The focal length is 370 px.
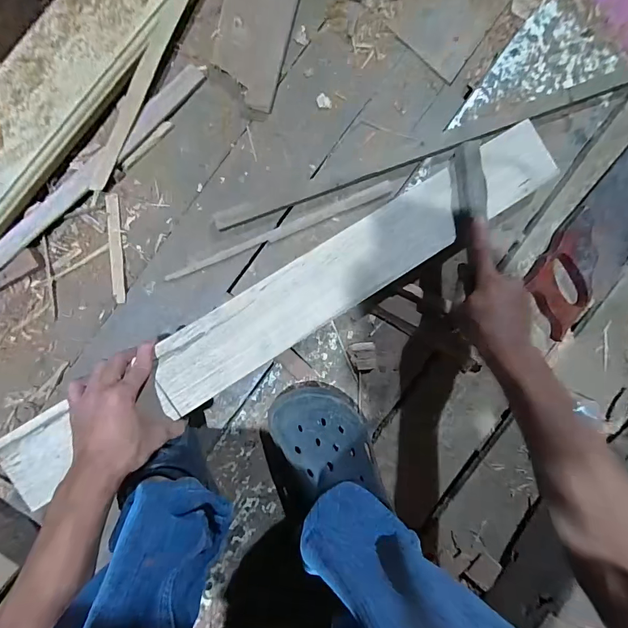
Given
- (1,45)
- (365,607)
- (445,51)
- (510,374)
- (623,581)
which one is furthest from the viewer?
(445,51)

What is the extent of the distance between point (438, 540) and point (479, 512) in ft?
0.242

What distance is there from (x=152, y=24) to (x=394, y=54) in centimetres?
30.6

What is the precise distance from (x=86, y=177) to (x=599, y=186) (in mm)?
693

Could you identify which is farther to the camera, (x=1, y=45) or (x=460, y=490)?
(x=460, y=490)

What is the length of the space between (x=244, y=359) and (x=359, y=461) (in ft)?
0.644

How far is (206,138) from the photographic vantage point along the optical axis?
0.487 meters

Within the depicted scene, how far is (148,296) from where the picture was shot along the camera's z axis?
48.5 centimetres

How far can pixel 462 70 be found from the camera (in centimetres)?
53.1

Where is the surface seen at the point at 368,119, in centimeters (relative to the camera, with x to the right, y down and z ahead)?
(7.2, -26.1, 50.9)

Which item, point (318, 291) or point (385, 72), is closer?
point (318, 291)

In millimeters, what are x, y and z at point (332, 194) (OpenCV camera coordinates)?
(24, -160, 503)

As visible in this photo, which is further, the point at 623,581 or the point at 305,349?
the point at 305,349

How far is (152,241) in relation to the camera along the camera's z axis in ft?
1.592

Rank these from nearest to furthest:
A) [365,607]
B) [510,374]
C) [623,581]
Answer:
[365,607] → [623,581] → [510,374]

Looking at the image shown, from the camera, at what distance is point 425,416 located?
1.750ft

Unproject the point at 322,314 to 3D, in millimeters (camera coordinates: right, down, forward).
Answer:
(10, 1, 441)

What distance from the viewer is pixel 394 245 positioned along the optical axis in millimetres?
462

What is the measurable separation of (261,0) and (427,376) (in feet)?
1.749

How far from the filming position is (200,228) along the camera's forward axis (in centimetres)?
48.7

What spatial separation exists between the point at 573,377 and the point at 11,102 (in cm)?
80.9

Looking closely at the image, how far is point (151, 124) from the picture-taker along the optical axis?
0.473 metres

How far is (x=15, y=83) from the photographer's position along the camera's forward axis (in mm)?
418
